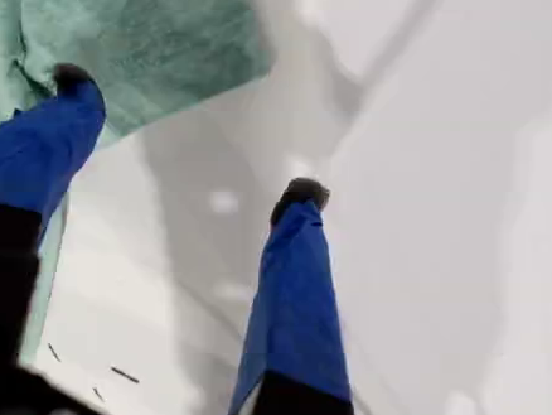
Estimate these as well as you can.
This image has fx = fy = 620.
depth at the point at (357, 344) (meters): 0.269
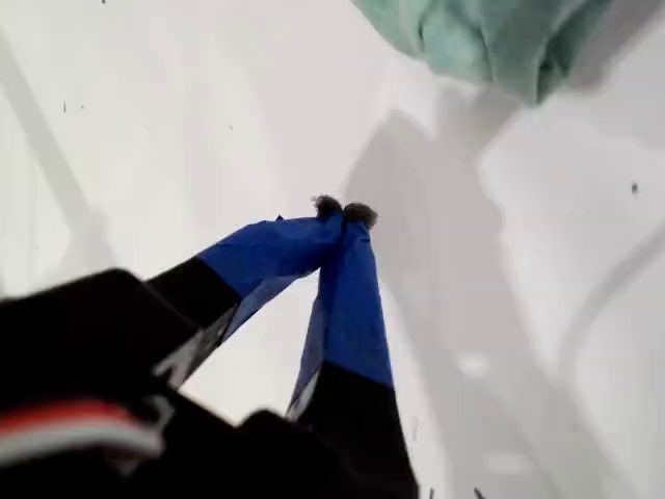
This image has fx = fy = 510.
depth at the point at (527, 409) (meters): 0.221
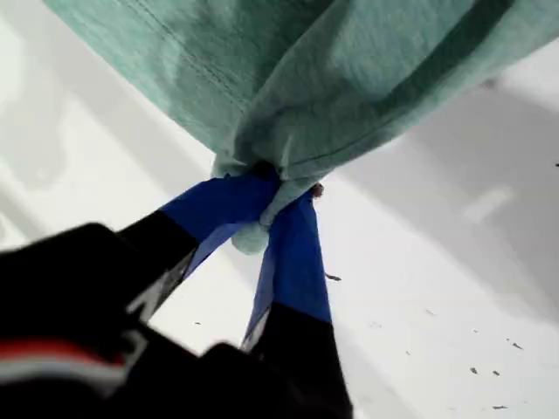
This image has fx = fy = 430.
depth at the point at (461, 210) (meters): 0.145
